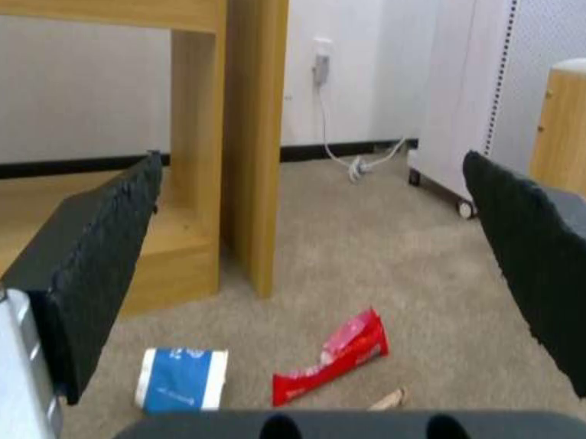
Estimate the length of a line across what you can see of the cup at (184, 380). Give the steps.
Actual size ≈ 12.8 cm
Edge pixels: (138, 380), (225, 380)
Apparent size = 225 - 138 = 87 px
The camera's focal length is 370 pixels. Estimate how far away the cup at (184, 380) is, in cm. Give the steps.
Distance from the camera = focal length · actual size / apparent size = 370 · 12.8 / 87 = 54.4 cm
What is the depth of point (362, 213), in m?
1.24
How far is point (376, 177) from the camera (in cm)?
154.4
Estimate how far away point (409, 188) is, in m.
1.48
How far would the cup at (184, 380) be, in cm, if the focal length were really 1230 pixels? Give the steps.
Distance from the camera = focal length · actual size / apparent size = 1230 · 12.8 / 87 = 181.0 cm
